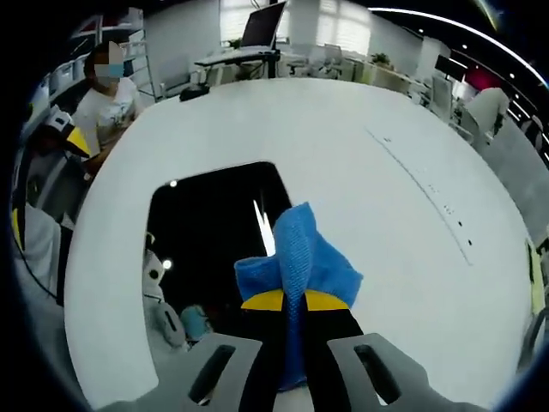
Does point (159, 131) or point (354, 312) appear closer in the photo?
point (354, 312)

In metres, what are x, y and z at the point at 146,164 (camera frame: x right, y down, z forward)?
(-0.230, -0.075, 0.225)

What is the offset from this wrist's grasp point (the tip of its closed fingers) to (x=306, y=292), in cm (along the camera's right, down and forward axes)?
(0.1, -0.8, -3.1)

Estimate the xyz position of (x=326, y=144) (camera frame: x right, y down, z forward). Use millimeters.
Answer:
(60, -98, 254)

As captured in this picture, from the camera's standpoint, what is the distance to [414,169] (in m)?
0.238

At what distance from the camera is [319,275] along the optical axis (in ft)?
0.370

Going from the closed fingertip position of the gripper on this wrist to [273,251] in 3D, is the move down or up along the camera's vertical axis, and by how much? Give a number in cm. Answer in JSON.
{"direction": "up", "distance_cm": 2.2}

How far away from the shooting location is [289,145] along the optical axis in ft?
0.812

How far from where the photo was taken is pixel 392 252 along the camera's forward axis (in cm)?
15.2

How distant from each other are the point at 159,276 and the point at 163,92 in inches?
103.26

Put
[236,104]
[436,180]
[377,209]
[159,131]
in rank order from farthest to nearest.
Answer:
[236,104] > [159,131] > [436,180] > [377,209]

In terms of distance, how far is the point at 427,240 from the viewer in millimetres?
160

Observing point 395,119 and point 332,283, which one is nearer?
point 332,283

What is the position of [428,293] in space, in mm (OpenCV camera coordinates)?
(141, 82, 124)

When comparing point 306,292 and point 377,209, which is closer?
point 306,292

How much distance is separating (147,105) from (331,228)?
4.260m

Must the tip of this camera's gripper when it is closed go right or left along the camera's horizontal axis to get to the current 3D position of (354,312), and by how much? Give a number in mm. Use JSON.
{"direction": "right", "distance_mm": 43}

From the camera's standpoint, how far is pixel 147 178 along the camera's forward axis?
0.672 ft

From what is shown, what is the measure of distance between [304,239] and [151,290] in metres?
0.141

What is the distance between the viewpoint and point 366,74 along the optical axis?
256.9cm

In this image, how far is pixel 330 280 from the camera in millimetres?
112

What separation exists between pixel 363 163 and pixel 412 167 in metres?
0.099

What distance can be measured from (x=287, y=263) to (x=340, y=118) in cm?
32.6

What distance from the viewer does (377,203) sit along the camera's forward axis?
18.9cm

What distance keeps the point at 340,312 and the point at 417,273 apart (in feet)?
0.408

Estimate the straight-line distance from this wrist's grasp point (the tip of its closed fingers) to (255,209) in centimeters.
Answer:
8.2

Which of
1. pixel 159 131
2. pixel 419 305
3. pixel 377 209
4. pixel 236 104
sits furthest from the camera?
pixel 236 104
